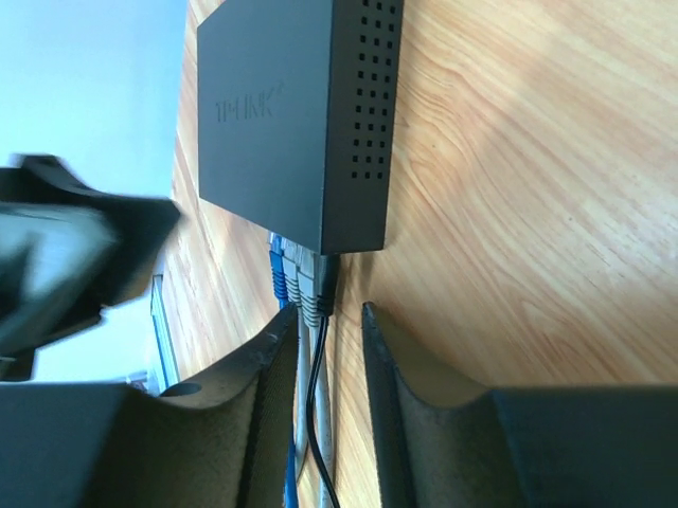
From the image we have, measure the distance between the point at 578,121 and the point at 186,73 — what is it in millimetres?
364

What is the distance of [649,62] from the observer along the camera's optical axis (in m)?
0.072

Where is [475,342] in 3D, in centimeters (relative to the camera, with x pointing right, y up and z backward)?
(3.8, -2.4, -11.0)

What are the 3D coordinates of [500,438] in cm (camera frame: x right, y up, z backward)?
(1.3, -1.5, -3.3)

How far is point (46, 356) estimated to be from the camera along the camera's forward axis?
674mm

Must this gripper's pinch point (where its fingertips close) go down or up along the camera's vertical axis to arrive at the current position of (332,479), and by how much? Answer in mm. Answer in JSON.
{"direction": "down", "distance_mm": 84}

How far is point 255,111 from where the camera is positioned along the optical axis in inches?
6.48

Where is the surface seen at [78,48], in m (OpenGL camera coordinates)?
(-0.245, 0.196, -0.389)

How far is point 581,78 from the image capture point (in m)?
0.082

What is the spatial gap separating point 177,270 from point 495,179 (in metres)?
0.441

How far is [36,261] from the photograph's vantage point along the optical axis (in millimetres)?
159

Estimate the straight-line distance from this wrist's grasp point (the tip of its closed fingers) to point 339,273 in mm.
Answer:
22

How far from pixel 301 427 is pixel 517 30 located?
0.184m

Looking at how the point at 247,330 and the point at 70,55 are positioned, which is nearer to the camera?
the point at 247,330

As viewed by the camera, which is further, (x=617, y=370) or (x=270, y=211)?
(x=270, y=211)

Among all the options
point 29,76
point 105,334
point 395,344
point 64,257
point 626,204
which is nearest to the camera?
point 626,204

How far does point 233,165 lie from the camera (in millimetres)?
193

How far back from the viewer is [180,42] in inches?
16.37

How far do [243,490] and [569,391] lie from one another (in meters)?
0.050

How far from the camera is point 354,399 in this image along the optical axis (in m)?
0.165

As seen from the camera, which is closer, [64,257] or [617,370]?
[617,370]

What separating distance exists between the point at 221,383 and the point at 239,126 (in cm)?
13.5

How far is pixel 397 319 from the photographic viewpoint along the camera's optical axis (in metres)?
0.138

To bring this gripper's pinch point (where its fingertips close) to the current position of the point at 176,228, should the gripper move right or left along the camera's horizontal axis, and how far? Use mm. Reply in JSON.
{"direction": "left", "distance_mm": 70}

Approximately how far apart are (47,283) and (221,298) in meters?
0.167

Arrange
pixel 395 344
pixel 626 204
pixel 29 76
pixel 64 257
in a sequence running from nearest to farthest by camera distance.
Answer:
pixel 626 204, pixel 395 344, pixel 64 257, pixel 29 76

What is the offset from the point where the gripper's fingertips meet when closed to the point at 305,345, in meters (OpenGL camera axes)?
(-0.011, -0.020, -0.029)
